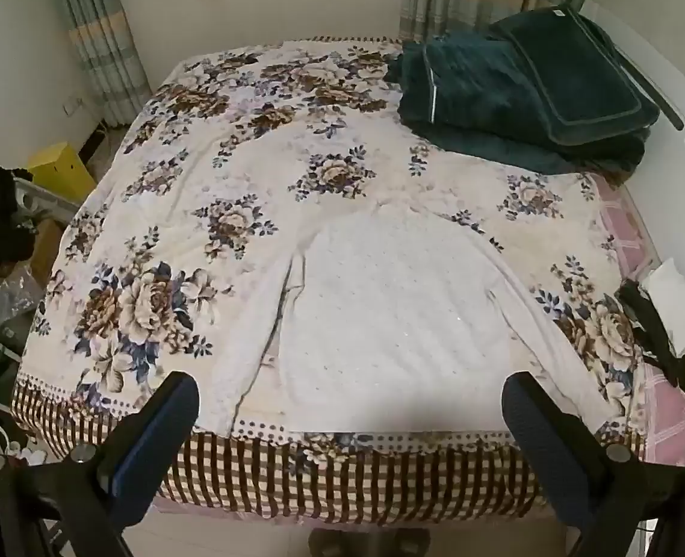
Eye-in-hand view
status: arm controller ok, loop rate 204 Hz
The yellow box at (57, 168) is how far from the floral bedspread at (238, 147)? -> 107.8 cm
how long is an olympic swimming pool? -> 50 metres
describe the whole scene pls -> A bed with a patterned cover fills most of the view, with a white long-sleeved top laid flat near the front edge. A dark green folded blanket or similar fabric sits at the back right, and there's some clutter on the floor to the left. Two dark gripper fingers show at the bottom corners.
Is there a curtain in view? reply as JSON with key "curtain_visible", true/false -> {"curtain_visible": true}
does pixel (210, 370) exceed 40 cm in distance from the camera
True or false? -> True
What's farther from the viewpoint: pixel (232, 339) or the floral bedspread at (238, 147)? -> The floral bedspread at (238, 147)
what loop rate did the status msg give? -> 204 Hz
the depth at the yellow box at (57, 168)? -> 131.6 cm
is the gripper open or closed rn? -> It's open, with the two dark fingers well apart.
